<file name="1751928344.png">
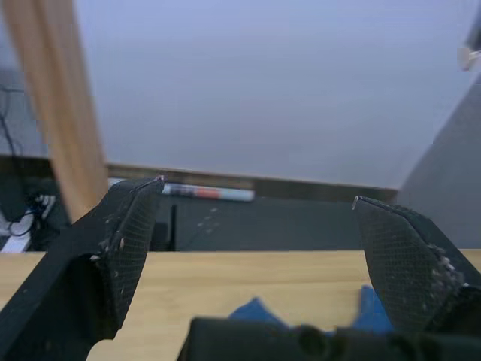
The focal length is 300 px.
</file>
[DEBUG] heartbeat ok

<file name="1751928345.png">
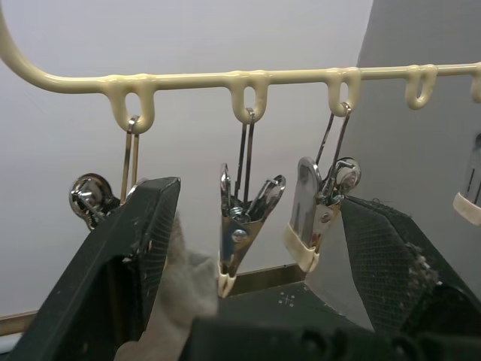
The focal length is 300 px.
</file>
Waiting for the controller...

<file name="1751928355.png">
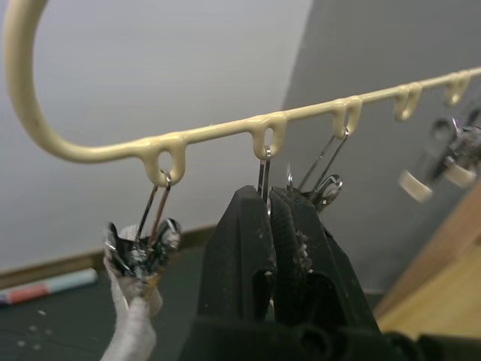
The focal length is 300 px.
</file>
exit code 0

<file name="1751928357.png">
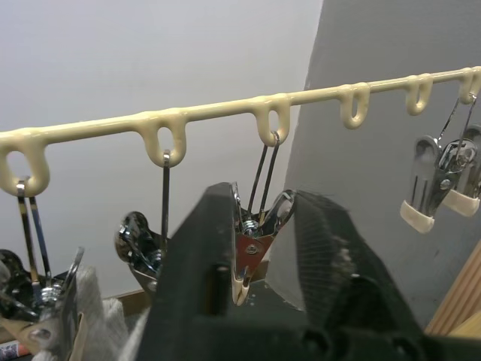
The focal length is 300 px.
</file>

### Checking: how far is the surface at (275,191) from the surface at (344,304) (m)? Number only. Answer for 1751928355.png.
0.041

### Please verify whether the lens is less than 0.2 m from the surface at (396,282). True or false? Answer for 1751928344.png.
True.

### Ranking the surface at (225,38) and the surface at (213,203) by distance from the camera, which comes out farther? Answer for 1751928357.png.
surface at (225,38)

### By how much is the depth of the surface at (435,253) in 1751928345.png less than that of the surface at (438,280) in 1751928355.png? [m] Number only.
0.308

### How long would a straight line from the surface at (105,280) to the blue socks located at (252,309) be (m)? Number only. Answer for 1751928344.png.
0.203

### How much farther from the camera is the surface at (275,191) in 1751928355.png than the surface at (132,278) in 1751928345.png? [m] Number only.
0.030

